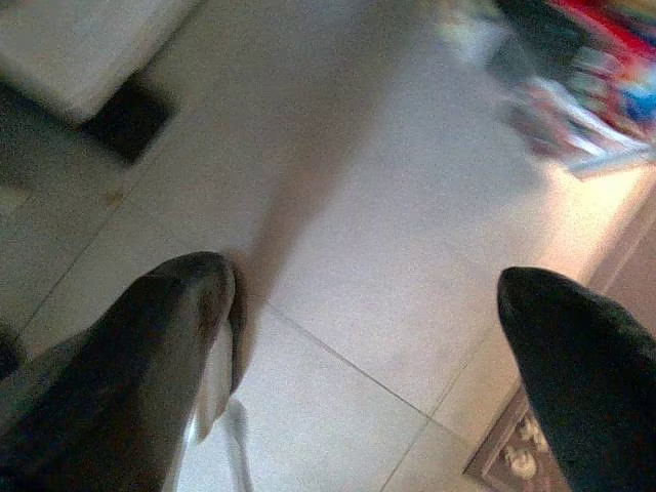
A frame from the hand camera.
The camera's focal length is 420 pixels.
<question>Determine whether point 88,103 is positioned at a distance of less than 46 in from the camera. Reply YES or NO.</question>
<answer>YES</answer>
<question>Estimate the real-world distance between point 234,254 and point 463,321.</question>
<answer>14.8 in</answer>
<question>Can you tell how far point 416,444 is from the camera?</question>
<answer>25.6 in</answer>
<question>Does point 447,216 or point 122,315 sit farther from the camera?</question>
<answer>Point 447,216</answer>
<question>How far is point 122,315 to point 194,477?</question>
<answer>26.6 in</answer>
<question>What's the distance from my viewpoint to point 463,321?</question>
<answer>26.1 in</answer>
